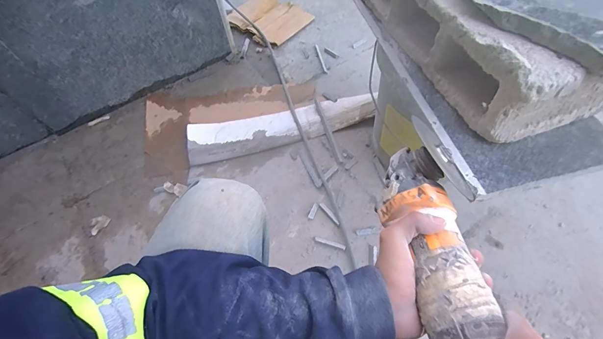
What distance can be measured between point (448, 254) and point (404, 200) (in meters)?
0.065

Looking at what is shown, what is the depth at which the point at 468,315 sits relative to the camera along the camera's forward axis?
0.770 feet

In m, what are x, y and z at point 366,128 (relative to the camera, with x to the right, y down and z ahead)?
(0.174, -0.111, 0.818)

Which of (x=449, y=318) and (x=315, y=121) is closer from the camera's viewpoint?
(x=449, y=318)

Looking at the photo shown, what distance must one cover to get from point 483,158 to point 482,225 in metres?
0.380

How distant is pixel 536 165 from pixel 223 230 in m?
0.360

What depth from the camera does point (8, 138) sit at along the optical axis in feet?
2.619

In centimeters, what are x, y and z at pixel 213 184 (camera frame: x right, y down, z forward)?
(-9.5, 1.6, 33.1)

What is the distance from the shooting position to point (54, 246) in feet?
2.275

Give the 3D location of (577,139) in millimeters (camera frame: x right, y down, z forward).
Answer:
(334, -36, 369)

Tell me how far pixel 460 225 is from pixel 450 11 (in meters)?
0.473

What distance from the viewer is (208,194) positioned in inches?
12.61

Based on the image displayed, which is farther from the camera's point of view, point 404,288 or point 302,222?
point 302,222

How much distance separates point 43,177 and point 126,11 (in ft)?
1.579

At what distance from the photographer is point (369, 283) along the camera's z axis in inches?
10.51

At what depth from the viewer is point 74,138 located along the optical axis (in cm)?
86.7

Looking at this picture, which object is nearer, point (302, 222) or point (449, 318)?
point (449, 318)

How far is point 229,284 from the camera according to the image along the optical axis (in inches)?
10.21

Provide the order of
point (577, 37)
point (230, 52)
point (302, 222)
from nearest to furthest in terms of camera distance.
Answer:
1. point (577, 37)
2. point (302, 222)
3. point (230, 52)

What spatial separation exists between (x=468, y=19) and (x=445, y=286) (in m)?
0.300

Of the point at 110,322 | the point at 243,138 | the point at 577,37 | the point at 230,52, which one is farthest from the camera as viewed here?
the point at 230,52

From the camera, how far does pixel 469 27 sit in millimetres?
348

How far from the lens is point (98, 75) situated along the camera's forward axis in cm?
82.0
